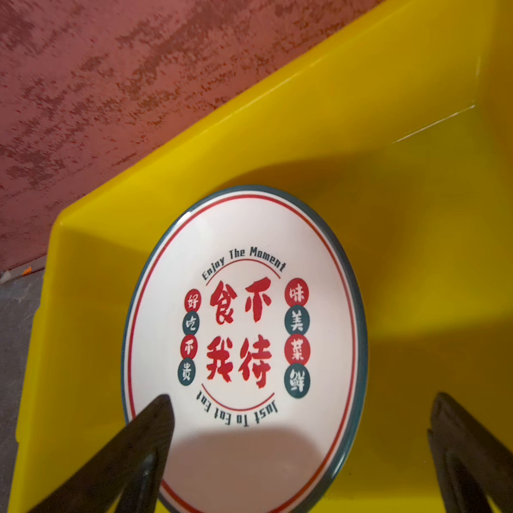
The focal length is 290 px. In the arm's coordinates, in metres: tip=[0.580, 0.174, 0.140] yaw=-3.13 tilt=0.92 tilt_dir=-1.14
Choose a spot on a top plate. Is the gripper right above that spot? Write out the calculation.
Top plate: at (246, 339)
Going straight down, the gripper lands at: (351, 399)
Gap right in the picture ≈ -0.079 m
Gap up in the picture ≈ 0.030 m
Picture right, in the arm's axes = (cos(yaw), sin(yaw)) = (cos(-3.13), sin(-3.13)) = (-1.000, -0.012)
Picture up, in the arm's axes = (-sin(yaw), cos(yaw)) = (0.012, -1.000)
Move = gap right × picture right + gap up × picture up = -0.079 × (-1.000, -0.012) + 0.030 × (0.012, -1.000) = (0.079, -0.029) m
Goal = tip + move = (0.580, 0.174) + (0.079, -0.029) = (0.659, 0.145) m
Distance to move = √(0.079² + (-0.029)²) = 0.084 m
Lined up (within 0.02 m)? 0.084 ≥ 0.02, so no
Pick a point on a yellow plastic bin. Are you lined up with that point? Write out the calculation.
Yellow plastic bin: at (488, 136)
Going straight down, the gripper lands at: (351, 399)
Gap right in the picture ≈ 0.089 m
Gap up in the picture ≈ 0.153 m
Picture right, in the arm's axes = (cos(yaw), sin(yaw)) = (cos(-3.13), sin(-3.13)) = (-1.000, -0.012)
Picture up, in the arm's axes = (-sin(yaw), cos(yaw)) = (0.012, -1.000)
Move = gap right × picture right + gap up × picture up = 0.089 × (-1.000, -0.012) + 0.153 × (0.012, -1.000) = (-0.087, -0.154) m
Goal = tip + move = (0.580, 0.174) + (-0.087, -0.154) = (0.493, 0.020) m
Distance to move = √((-0.087)² + (-0.154)²) = 0.177 m
Lined up (within 0.02 m)? 0.177 ≥ 0.02, so no
